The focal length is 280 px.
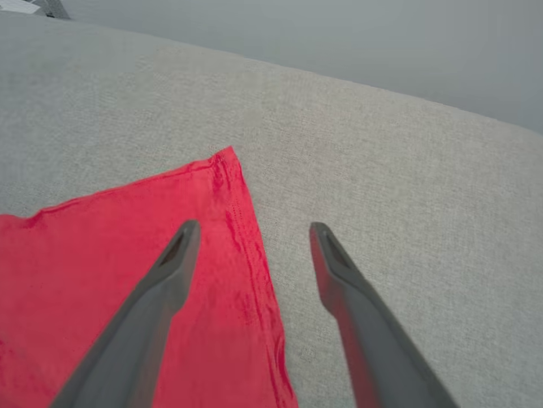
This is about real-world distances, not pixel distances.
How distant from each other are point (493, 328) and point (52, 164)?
43.3 cm

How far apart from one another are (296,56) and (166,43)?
265 mm

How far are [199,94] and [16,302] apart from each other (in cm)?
27.1

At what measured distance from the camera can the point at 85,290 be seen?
0.717 feet

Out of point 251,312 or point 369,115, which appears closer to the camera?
point 251,312

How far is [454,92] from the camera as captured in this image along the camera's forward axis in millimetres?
500

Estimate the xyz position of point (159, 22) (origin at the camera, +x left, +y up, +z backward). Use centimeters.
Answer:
(24.5, 39.7, -57.7)

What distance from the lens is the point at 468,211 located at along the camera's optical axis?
0.279 meters

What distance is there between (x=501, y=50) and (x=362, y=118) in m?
0.282

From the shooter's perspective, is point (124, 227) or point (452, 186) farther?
point (452, 186)

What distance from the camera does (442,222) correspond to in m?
0.271

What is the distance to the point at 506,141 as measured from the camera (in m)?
0.331

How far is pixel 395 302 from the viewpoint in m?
0.237

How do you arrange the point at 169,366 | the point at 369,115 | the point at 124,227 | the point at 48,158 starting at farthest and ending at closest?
the point at 369,115, the point at 48,158, the point at 124,227, the point at 169,366

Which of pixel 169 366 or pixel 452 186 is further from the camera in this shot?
pixel 452 186

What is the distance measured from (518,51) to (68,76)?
0.617 metres

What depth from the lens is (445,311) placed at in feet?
0.784

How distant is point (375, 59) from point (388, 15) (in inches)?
2.95

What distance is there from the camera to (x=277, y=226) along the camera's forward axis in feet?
0.833

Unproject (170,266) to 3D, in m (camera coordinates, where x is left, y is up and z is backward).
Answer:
(0.031, -0.019, -0.083)

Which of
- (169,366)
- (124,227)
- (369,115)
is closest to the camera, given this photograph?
(169,366)

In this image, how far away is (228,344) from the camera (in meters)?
0.210

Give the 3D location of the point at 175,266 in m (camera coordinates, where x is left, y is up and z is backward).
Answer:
(0.030, -0.019, -0.083)
